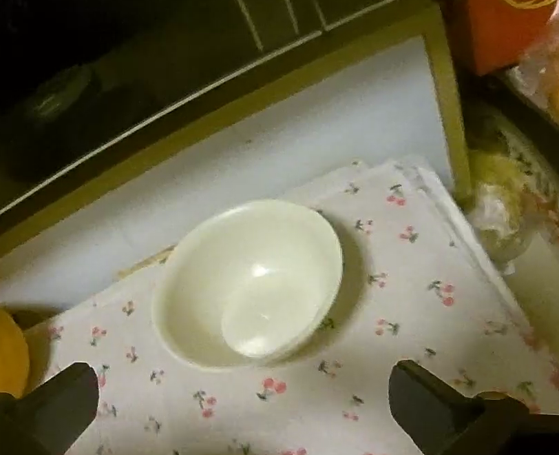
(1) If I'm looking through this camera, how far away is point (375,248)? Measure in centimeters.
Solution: Roughly 32.0 centimeters.
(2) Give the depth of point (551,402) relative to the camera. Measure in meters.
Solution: It's roughly 0.217 meters from the lens.
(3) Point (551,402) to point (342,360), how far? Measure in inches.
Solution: Best guess: 4.7 inches.
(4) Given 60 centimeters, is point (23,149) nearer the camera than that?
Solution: Yes
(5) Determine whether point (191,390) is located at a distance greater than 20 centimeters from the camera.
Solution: Yes
